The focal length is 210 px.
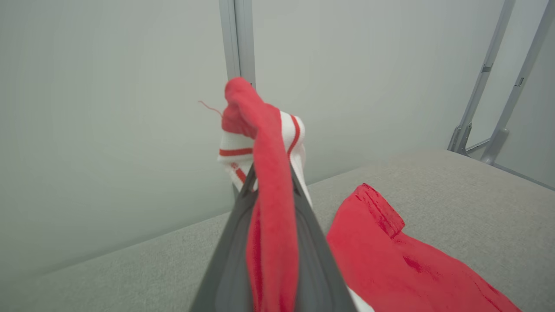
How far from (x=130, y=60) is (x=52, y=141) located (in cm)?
17.9

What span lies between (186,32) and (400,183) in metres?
0.441

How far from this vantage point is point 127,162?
14.76 inches

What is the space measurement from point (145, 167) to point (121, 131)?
7.7 centimetres

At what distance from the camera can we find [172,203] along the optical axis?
0.446 m

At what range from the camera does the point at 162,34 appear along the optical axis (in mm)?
315

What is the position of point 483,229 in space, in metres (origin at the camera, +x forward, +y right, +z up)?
(0.275, 0.281, -0.108)

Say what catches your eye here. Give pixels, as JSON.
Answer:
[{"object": "red cloth", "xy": [270, 207]}]

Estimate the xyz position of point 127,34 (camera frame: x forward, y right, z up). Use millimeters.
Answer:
(299, -217, 170)

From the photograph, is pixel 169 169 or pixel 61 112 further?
pixel 169 169

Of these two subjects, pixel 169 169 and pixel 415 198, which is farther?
pixel 169 169

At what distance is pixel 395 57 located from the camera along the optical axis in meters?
0.521

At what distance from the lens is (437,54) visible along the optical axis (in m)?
0.581

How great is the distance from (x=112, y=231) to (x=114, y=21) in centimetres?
38.3

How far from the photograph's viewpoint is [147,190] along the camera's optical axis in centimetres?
41.1

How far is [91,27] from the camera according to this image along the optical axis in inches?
11.01

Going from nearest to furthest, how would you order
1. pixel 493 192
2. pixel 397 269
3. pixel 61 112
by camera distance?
1. pixel 397 269
2. pixel 61 112
3. pixel 493 192

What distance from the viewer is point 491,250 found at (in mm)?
246
